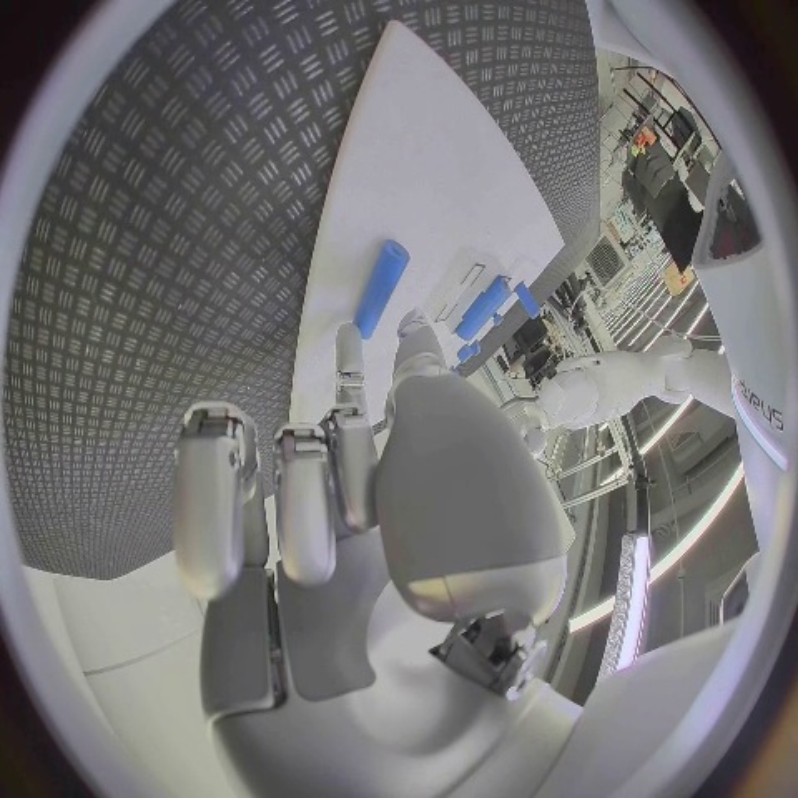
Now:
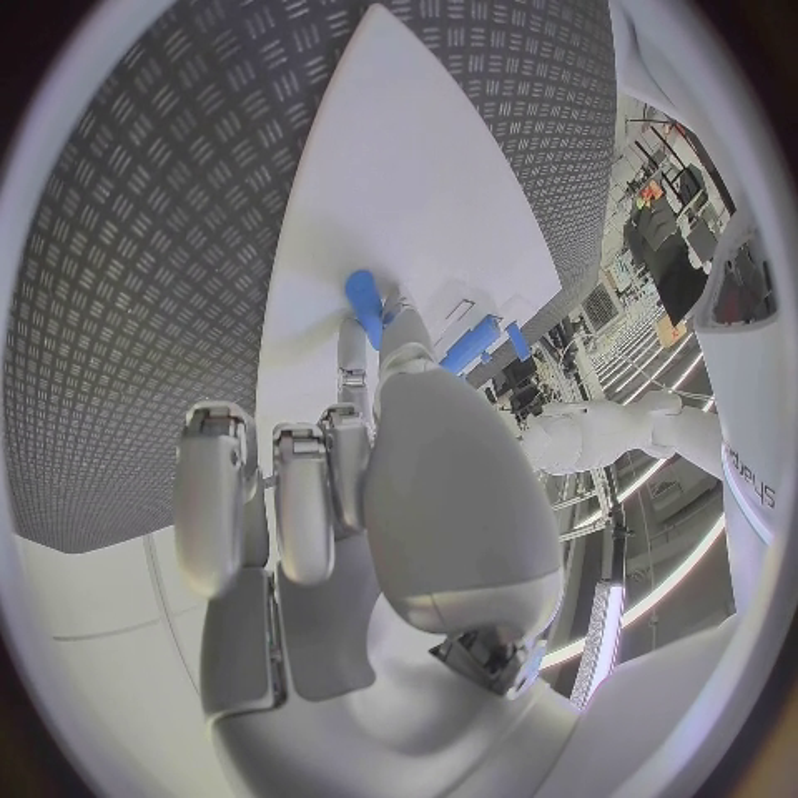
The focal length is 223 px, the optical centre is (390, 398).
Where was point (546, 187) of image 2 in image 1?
[539, 151]
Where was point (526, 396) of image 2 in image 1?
[538, 360]
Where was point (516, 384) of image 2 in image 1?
[528, 349]
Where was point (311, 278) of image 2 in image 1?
[346, 259]
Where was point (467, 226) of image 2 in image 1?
[474, 198]
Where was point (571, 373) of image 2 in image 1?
[581, 329]
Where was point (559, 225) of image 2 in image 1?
[555, 184]
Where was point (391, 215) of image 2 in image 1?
[411, 196]
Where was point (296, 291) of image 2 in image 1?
[333, 272]
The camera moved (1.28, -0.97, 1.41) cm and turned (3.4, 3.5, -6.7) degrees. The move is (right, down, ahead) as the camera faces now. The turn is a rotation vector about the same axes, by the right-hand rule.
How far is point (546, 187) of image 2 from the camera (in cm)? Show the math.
In image 1: (539, 151)
Lens distortion: too large to triangulate
Depth by eye ~ 9.8 cm
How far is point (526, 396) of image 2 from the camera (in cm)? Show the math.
In image 1: (538, 360)
Lens distortion: too large to triangulate
Depth by eye ~ 170.0 cm
